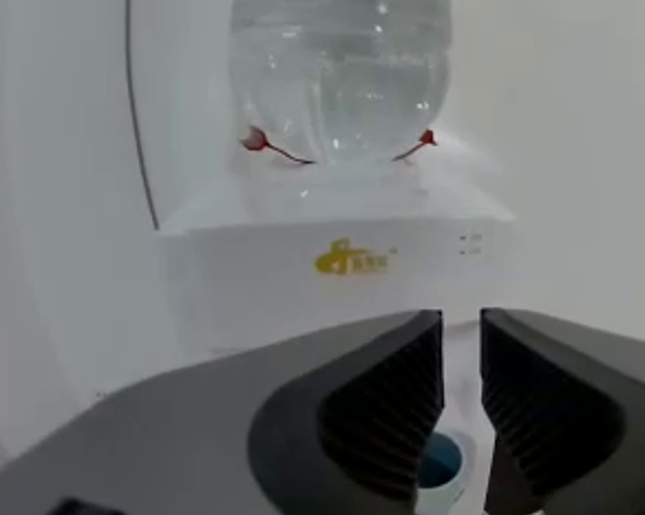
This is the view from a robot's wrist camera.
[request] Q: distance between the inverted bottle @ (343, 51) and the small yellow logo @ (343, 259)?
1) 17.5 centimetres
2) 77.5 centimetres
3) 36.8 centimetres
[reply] 1
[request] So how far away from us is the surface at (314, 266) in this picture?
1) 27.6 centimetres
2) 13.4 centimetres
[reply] 1
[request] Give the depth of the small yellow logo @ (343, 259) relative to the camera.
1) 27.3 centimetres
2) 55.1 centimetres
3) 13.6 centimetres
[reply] 1
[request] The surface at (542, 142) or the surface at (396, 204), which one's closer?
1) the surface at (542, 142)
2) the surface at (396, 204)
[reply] 2
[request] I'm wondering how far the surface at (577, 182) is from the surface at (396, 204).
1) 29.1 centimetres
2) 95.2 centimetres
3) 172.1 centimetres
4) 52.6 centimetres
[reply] 4
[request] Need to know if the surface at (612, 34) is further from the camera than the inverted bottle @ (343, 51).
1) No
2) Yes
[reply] 2
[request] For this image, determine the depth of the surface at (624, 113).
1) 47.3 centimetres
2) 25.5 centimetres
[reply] 1
